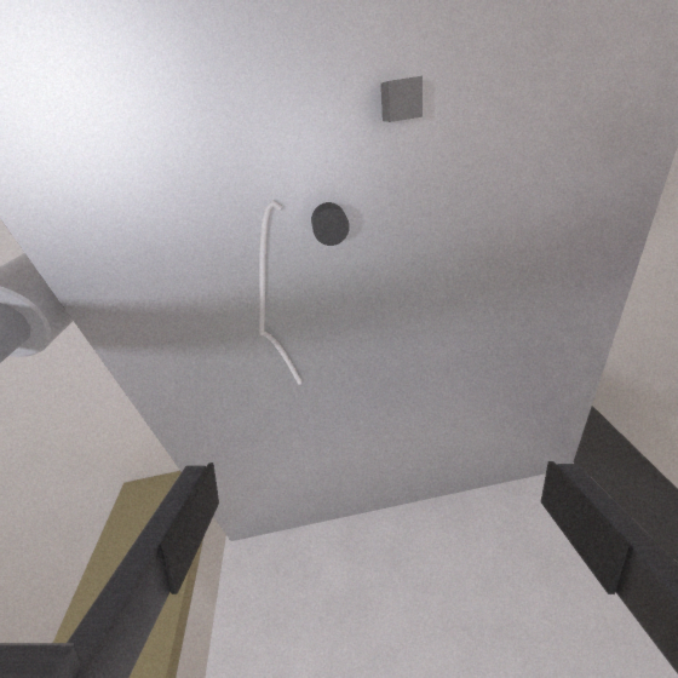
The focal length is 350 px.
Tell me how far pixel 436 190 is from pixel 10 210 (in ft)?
1.36

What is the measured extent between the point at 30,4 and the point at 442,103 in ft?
1.08

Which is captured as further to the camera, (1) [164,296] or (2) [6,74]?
(1) [164,296]

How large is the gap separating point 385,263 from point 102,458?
1539mm

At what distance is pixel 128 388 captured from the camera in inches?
17.89

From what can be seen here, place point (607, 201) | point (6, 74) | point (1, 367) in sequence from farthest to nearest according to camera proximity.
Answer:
point (1, 367), point (607, 201), point (6, 74)

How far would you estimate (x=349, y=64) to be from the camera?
0.30 metres

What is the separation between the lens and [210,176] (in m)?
0.33

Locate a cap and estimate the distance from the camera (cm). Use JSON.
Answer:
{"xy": [329, 224], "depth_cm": 34.2}

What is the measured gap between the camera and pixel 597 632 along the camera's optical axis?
19.16 inches

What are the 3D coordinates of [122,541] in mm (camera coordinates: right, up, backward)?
(-793, -744, -1276)

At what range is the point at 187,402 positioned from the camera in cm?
47.9

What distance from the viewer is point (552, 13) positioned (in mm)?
295

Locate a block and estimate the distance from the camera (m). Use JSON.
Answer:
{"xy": [402, 99], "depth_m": 0.292}

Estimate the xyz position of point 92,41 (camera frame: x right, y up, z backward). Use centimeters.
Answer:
(-19.2, 23.2, -27.1)

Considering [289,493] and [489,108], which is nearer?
[489,108]

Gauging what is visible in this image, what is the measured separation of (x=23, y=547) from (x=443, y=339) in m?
2.28

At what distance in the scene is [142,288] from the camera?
0.38 m

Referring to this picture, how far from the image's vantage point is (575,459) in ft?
4.78
